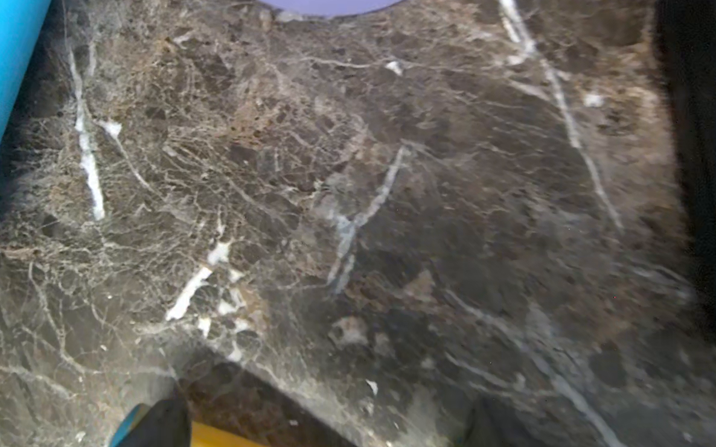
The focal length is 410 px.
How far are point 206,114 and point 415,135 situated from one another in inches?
4.07

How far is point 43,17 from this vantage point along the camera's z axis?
0.577 ft

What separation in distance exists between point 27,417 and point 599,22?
323 millimetres

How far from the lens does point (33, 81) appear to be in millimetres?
183

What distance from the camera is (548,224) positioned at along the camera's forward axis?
20.0cm

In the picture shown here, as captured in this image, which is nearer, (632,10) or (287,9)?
(287,9)

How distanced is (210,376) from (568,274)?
16.4 cm

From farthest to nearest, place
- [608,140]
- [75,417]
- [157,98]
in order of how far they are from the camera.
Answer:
[608,140] → [157,98] → [75,417]

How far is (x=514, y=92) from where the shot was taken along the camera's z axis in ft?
0.684

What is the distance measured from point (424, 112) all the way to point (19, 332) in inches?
8.09

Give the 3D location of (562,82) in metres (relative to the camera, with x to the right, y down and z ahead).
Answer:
(0.104, -0.068, 0.212)

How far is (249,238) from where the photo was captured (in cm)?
18.3

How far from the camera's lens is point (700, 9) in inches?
7.69

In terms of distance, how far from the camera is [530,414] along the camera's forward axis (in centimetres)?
18.6

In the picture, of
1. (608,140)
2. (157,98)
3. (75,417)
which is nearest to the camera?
(75,417)

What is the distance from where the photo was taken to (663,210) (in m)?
0.206

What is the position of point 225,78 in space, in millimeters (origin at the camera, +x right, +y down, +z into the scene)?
(-67, -68, 193)

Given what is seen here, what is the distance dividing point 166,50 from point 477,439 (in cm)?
20.1

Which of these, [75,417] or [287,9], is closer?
[75,417]

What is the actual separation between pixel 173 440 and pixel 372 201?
12.6 centimetres

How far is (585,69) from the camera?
215mm

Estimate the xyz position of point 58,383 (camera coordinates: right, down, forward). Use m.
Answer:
(-0.126, 0.062, 0.166)

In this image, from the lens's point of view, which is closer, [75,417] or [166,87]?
[75,417]
